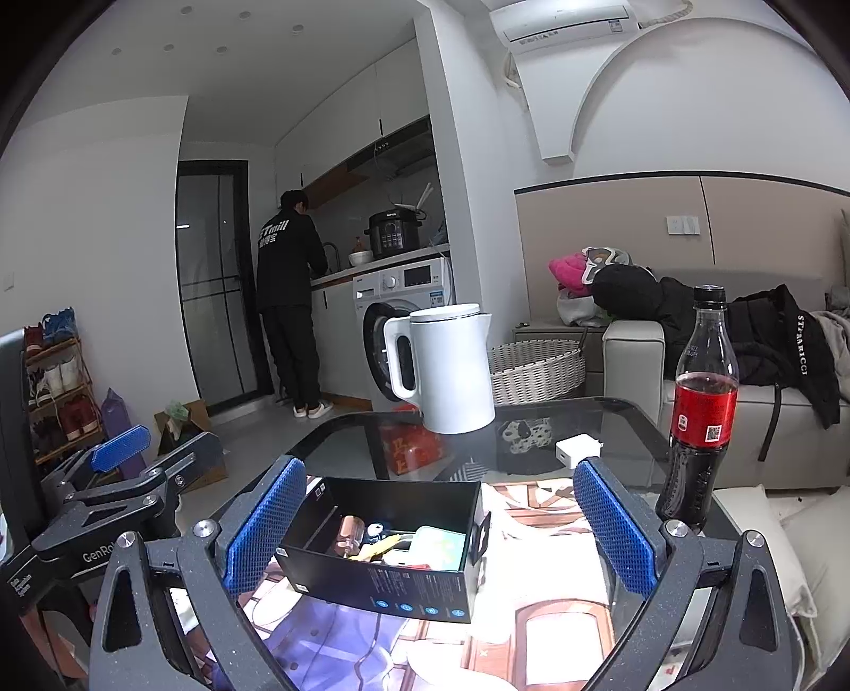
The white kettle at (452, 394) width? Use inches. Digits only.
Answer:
7.7
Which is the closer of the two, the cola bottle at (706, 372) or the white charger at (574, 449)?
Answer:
cola bottle
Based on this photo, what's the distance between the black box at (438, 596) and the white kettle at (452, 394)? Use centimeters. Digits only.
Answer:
40.0
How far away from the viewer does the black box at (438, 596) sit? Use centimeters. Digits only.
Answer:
20.0
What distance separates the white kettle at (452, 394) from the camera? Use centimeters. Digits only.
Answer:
58.0
